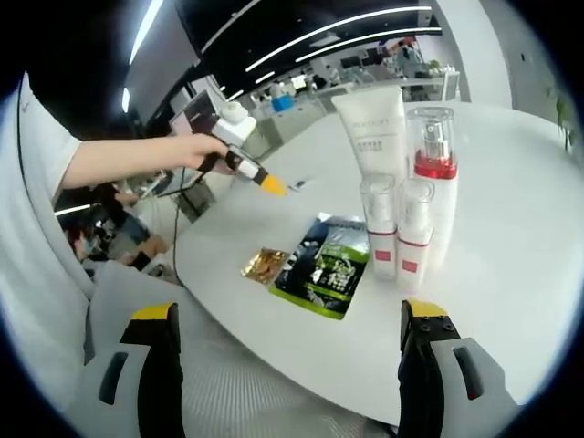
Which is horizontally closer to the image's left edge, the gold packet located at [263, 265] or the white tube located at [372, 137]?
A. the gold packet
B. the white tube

A. the gold packet

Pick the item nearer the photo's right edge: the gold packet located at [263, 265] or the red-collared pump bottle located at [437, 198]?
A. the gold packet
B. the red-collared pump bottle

B. the red-collared pump bottle

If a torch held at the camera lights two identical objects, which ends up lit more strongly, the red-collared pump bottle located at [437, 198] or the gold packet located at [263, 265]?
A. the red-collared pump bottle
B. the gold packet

A. the red-collared pump bottle

